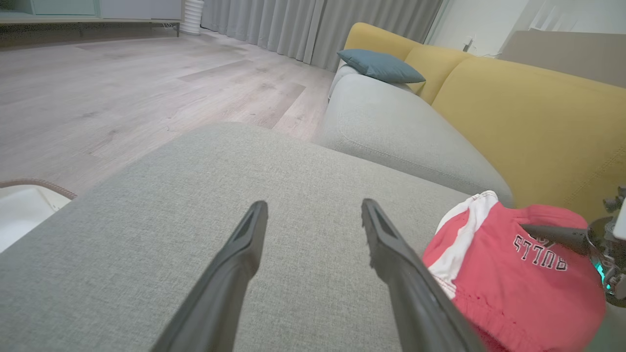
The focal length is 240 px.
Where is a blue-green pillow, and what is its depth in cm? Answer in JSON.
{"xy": [377, 65], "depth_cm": 152.2}
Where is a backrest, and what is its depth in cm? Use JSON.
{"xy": [540, 116], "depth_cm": 70.0}
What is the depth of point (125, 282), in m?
0.168
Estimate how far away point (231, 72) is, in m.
1.964
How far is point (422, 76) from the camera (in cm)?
163.8
